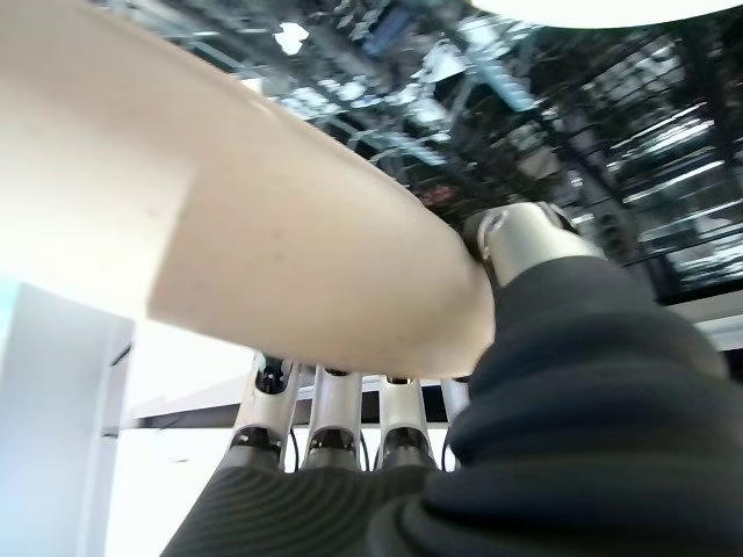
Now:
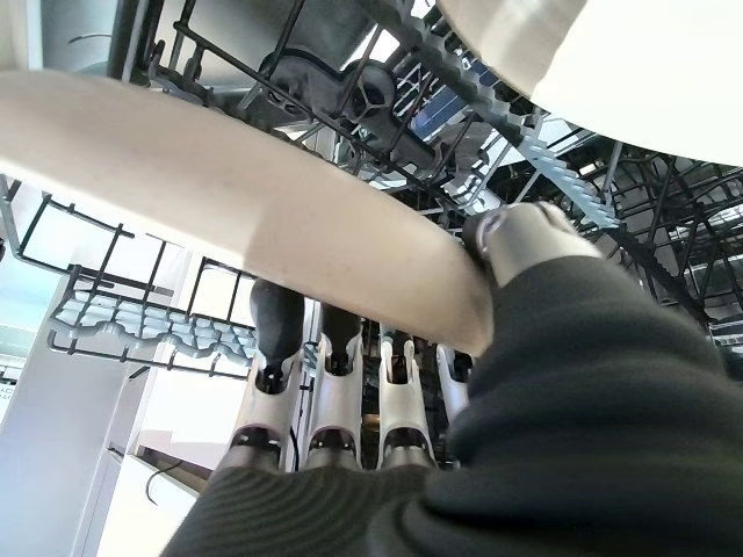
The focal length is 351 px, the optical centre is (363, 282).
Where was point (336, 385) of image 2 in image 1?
on the gripper
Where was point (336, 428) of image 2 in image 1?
on the gripper
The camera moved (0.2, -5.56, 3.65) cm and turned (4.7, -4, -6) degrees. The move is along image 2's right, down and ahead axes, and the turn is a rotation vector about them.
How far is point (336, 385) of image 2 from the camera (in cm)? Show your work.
Match in image 1: it moves with the camera, so can't triangulate
Depth by eye ≈ 9.8 cm
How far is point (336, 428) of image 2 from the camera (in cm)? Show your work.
Match in image 1: it moves with the camera, so can't triangulate
Depth by eye ≈ 8.9 cm
